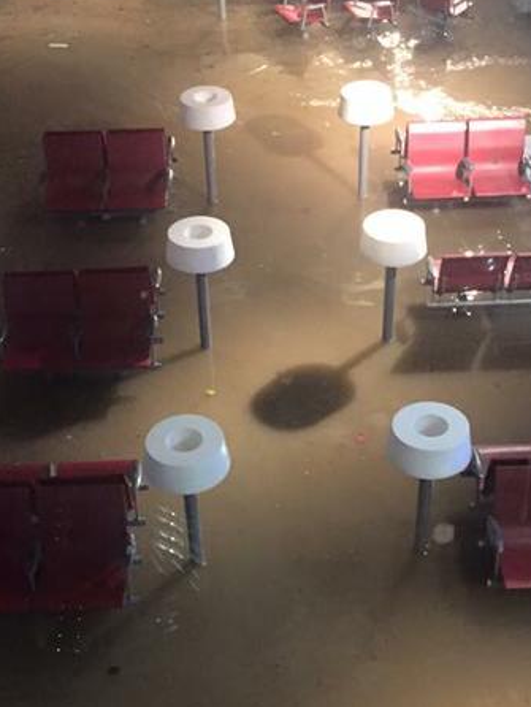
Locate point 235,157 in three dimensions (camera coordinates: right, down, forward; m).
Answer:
(-0.35, -2.31, 13.07)

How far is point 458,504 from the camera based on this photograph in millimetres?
8237

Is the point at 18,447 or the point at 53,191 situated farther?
the point at 53,191

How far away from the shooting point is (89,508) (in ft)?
24.7

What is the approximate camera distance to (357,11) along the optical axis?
15683 mm

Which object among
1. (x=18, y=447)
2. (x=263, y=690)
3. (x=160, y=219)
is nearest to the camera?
(x=263, y=690)

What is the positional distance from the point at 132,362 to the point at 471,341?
313 cm

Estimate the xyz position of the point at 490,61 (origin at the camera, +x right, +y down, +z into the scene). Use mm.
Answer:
(3121, -4021, 15208)

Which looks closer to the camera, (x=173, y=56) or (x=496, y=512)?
(x=496, y=512)

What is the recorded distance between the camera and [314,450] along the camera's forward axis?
8761 millimetres

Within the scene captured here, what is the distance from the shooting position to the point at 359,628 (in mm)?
7283

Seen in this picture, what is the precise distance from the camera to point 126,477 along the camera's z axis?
24.7 feet

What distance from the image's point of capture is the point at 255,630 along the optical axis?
7301mm

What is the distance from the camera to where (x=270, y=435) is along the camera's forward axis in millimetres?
8955

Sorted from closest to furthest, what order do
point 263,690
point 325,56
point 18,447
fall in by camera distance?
point 263,690 < point 18,447 < point 325,56

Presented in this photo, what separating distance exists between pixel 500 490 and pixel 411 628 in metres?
1.20

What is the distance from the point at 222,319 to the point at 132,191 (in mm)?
2317

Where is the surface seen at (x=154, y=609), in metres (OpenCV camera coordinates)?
(-0.79, 1.81, 7.47)

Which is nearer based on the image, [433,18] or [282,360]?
[282,360]

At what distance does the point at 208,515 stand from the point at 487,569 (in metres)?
2.16

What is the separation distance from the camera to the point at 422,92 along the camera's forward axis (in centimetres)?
1444

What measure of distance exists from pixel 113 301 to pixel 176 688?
3.86m

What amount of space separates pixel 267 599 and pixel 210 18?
11.3 metres
